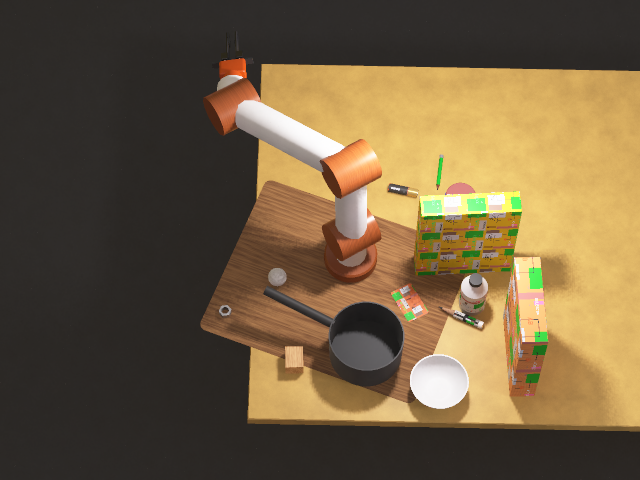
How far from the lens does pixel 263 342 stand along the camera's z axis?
14.758ft

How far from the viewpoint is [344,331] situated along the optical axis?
14.787 feet

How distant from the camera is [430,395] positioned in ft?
14.551

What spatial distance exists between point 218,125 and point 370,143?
20.31 inches

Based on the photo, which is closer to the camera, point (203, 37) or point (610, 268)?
point (610, 268)

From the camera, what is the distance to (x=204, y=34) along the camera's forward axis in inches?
224.71

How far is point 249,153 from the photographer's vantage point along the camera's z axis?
5.526 metres

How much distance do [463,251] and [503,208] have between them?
0.643 feet

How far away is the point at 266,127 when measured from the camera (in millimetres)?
4292

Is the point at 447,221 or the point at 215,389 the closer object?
the point at 447,221

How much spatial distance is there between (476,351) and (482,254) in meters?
0.221

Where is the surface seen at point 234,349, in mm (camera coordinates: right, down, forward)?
(-228, 292, 5249)

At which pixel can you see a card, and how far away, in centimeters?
(409, 302), 454.5 centimeters

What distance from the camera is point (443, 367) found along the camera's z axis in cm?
445.5

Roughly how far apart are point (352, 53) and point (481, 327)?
141.5 centimetres

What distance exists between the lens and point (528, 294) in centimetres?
422.8

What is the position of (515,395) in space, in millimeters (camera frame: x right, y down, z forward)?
(440, 350, 4433)

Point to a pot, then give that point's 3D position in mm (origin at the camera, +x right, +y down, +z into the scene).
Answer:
(357,339), at (86, 227, 4498)
